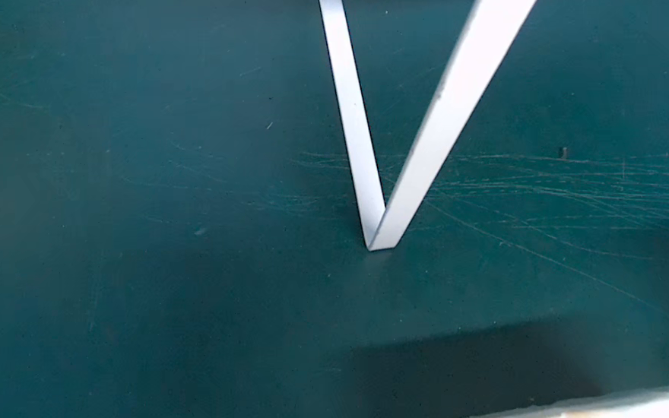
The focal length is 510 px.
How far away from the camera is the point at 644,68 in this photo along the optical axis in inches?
10.47

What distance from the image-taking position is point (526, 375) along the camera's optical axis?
215mm

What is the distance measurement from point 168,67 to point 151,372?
13.0cm

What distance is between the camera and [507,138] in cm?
24.6

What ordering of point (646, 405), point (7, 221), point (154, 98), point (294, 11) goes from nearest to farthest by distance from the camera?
1. point (646, 405)
2. point (7, 221)
3. point (154, 98)
4. point (294, 11)

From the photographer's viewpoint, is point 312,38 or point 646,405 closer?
point 646,405

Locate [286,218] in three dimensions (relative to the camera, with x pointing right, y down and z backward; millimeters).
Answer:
(-22, 3, -223)

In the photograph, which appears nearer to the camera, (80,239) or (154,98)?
(80,239)

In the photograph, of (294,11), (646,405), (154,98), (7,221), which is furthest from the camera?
(294,11)

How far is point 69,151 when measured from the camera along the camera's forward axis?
22.1 centimetres

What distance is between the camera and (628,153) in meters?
0.250

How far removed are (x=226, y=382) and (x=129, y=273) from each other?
0.058m

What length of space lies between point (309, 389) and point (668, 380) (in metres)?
0.146

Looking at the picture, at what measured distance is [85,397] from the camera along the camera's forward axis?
7.64 inches

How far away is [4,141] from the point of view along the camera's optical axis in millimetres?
220

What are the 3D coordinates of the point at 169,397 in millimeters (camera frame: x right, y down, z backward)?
(-64, 67, -197)

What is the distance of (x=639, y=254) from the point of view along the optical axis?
23.5cm

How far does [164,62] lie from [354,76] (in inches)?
3.66

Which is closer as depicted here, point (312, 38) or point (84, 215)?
point (84, 215)

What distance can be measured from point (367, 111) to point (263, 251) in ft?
0.262

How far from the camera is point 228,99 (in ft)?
0.778

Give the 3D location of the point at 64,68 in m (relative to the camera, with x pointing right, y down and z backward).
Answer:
(-0.130, -0.063, -0.233)

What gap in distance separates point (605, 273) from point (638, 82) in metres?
0.098
